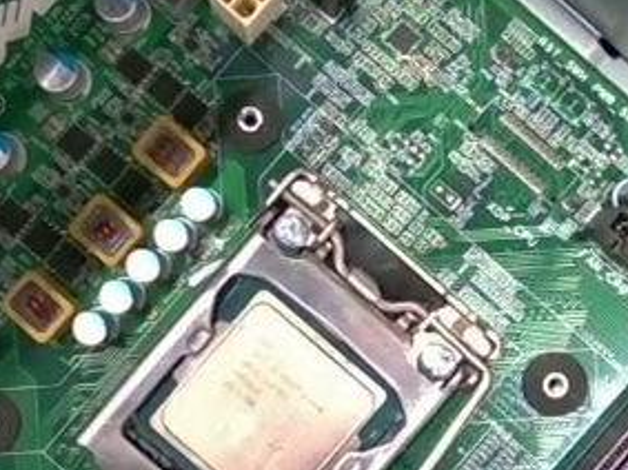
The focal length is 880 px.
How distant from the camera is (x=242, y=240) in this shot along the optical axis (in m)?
0.160

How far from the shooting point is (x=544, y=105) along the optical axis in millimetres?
168

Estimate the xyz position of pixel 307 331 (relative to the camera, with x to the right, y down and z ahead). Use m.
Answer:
(-0.001, 0.018, 0.159)

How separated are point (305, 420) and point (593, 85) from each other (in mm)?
83

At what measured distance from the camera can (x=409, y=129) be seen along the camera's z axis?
166 millimetres

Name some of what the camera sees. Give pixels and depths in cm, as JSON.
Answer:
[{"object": "cpu", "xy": [269, 402], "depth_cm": 15.7}, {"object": "green motherboard", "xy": [480, 134], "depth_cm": 16.7}]

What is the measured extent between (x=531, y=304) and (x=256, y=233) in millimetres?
53

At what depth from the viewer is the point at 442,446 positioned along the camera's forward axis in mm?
163

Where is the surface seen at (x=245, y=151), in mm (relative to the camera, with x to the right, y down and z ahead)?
(-13, -15, 164)

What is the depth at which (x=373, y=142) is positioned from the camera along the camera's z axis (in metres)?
0.166

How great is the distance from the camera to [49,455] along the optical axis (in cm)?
16.1

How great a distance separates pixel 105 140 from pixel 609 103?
0.095 meters

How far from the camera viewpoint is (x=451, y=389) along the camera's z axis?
0.526 ft

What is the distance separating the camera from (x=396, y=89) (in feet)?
0.547
